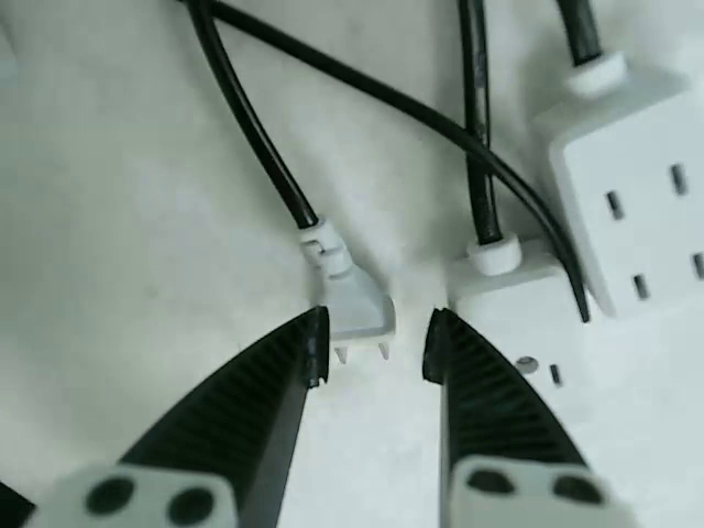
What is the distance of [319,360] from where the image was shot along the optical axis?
0.119 m

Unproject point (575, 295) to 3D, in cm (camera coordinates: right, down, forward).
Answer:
(5.4, 0.9, 11.7)

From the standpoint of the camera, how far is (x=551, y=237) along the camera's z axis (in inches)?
4.52

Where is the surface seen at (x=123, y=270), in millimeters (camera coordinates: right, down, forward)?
(-63, 4, 142)

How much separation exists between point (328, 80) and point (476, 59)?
0.032m

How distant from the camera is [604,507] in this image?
0.070 meters

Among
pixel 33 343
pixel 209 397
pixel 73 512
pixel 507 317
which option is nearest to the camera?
pixel 73 512

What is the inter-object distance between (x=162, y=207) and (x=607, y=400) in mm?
142

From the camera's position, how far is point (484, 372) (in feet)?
0.335

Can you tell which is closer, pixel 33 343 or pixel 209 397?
pixel 209 397

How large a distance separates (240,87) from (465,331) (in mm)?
74

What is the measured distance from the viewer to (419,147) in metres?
0.117

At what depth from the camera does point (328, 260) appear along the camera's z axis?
0.127 meters

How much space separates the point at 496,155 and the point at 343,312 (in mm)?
55

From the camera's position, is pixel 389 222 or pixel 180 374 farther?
pixel 180 374

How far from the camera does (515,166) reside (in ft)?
0.386

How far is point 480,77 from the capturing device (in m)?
0.105
